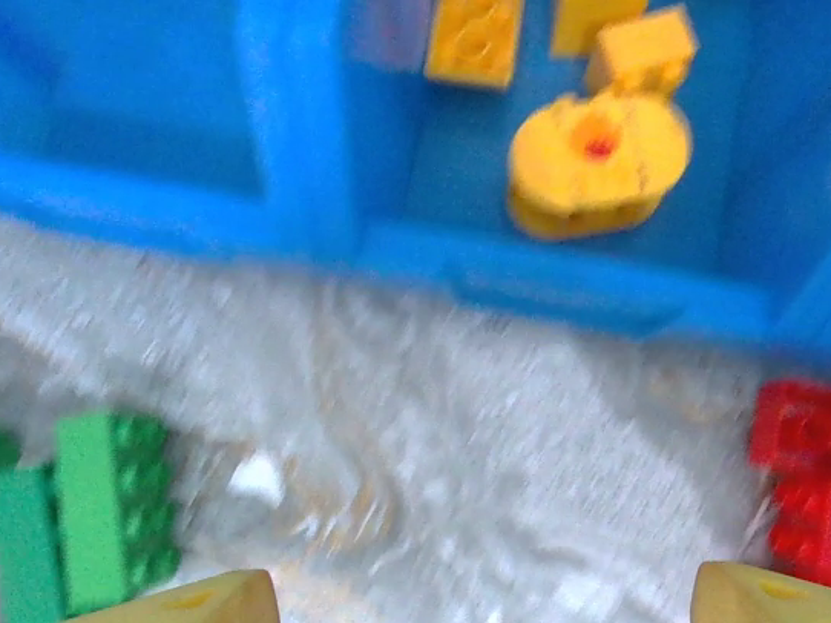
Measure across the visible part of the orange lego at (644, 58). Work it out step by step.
True size ≈ 4.1 cm
Edge pixels: (587, 76), (697, 43)
Size in the image = √((697 − 587)² + (76 − 43)²) = 115 px
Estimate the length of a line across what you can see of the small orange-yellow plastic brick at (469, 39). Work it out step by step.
True size ≈ 3.3 cm
Edge pixels: (431, 34), (518, 46)
Size in the image = √((518 − 431)² + (46 − 34)²) = 88 px
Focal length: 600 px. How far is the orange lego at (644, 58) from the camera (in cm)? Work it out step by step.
Distance from the camera = focal length × true size / size in the image = 600 × 4.1 / 115 = 21.4 cm
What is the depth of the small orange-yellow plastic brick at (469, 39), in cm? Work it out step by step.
Distance from the camera = focal length × true size / size in the image = 600 × 3.3 / 88 = 22.5 cm
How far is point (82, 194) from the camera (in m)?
0.19
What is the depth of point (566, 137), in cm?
20.9
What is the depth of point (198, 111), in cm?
24.6
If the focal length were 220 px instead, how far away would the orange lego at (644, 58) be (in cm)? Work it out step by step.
Distance from the camera = focal length × true size / size in the image = 220 × 4.1 / 115 = 7.8 cm
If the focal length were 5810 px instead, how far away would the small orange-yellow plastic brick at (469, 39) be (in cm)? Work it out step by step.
Distance from the camera = focal length × true size / size in the image = 5810 × 3.3 / 88 = 217.9 cm
